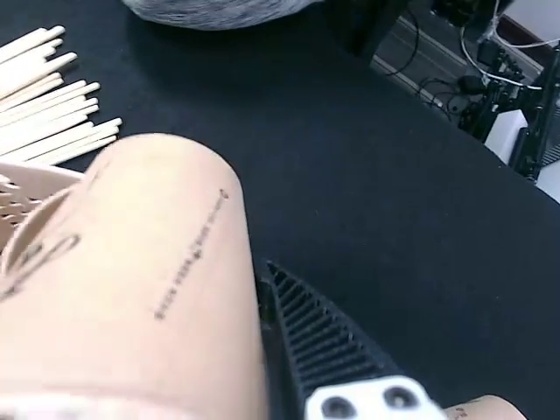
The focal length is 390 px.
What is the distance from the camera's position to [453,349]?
13.43 inches

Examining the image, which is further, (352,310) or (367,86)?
(367,86)

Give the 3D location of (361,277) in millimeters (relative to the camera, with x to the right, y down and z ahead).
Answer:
(65, 58, 340)

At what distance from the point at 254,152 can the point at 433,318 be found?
0.699 ft

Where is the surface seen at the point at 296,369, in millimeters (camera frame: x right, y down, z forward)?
(2, 35, 88)

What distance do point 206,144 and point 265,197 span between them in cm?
6.7

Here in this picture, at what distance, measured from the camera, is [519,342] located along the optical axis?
0.357m

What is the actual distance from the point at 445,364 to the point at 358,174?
18.0cm

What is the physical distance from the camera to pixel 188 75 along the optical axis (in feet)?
1.139

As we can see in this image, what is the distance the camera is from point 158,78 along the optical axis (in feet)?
1.112

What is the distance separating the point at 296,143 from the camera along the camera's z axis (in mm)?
356

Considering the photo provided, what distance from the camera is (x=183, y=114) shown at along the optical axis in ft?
1.101

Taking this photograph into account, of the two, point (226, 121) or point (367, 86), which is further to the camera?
point (367, 86)

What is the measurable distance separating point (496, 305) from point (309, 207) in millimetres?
194

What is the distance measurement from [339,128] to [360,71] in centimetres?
7.1

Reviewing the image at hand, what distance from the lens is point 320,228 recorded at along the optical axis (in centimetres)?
34.3

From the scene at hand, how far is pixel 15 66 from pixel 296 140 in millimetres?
234

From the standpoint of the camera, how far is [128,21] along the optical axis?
34.9 centimetres

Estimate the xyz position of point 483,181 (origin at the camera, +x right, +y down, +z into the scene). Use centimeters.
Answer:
(19.6, -2.9, 39.4)

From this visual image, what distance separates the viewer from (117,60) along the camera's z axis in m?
0.334

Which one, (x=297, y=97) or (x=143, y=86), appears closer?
(x=143, y=86)
